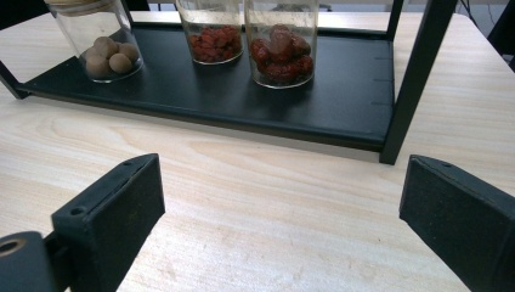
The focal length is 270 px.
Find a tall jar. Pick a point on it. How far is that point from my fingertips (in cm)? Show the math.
Where the fingertips would meet: pixel (278, 161), depth ≈ 11.2 cm
Tall jar: pixel (281, 21), depth ≈ 21.3 cm
Forward = object depth - fingertip depth = 21.3 - 11.2 = 10.1 cm
Right of the fingertips ≈ 1.1 cm
Down from the fingertips ≈ -10.7 cm
Distance = sqrt(forward^2 + right^2 + down^2) = sqrt(10.1^2 + 1.1^2 + (-10.7)^2) = 14.8 cm
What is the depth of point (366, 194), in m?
0.169
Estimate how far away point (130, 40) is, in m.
0.289
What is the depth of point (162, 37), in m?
0.377
